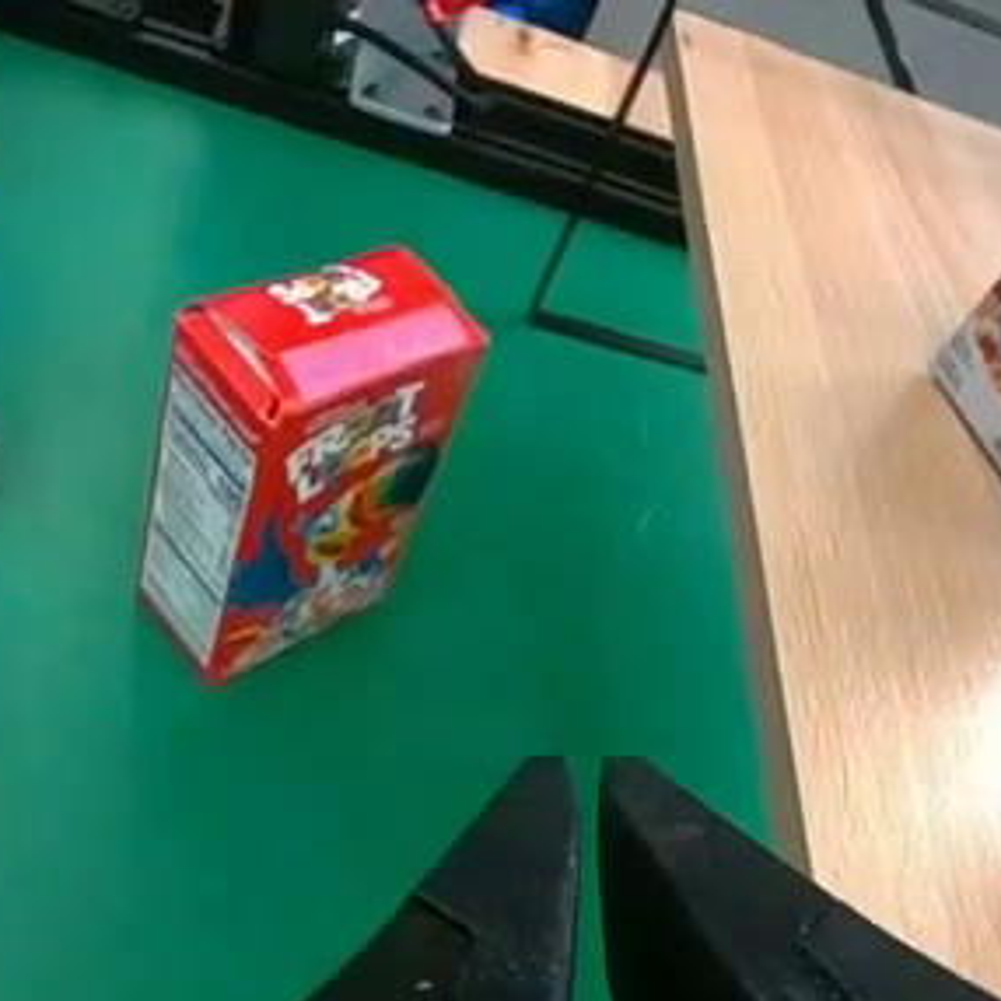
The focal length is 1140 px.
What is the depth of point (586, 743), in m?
0.389
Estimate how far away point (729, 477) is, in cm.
27.4
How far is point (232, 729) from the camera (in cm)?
34.7
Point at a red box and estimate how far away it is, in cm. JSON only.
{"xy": [323, 365], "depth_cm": 27.2}
